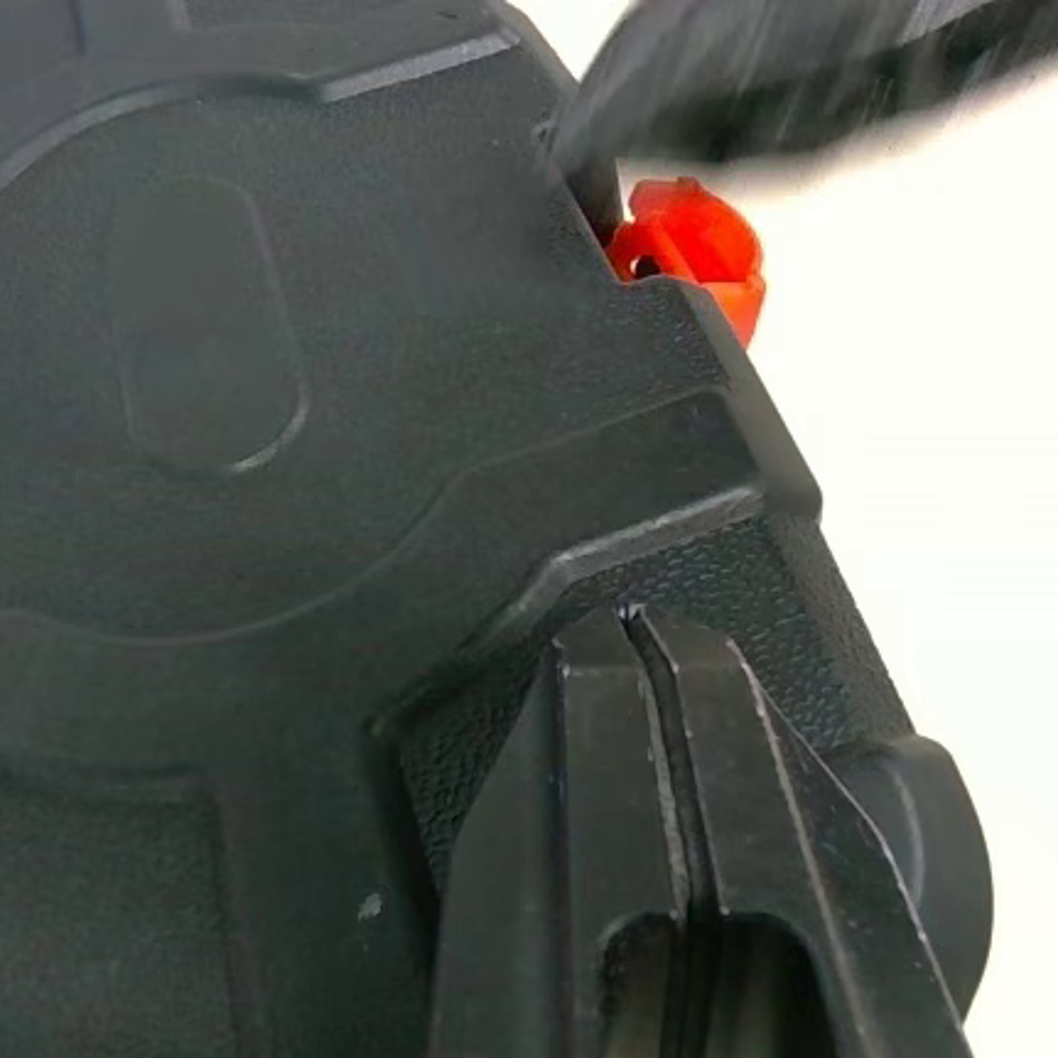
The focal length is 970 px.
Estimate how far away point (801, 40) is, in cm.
11.1
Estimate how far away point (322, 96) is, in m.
0.161
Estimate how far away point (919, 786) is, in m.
0.098
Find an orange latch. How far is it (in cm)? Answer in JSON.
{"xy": [691, 249], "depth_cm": 14.9}
